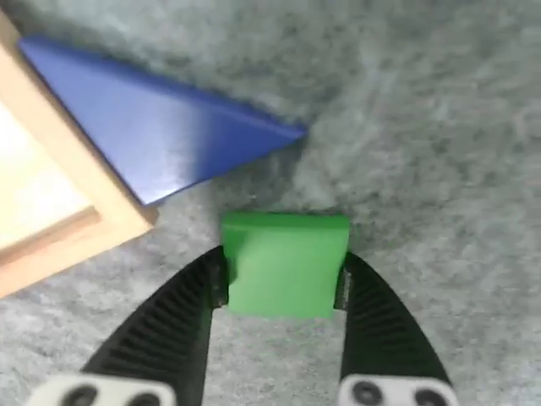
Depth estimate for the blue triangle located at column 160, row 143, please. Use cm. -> 10.1
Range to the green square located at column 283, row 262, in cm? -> 11.8
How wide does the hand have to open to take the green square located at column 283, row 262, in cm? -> 4.0
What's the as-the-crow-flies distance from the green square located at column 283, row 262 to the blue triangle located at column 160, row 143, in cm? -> 5.1
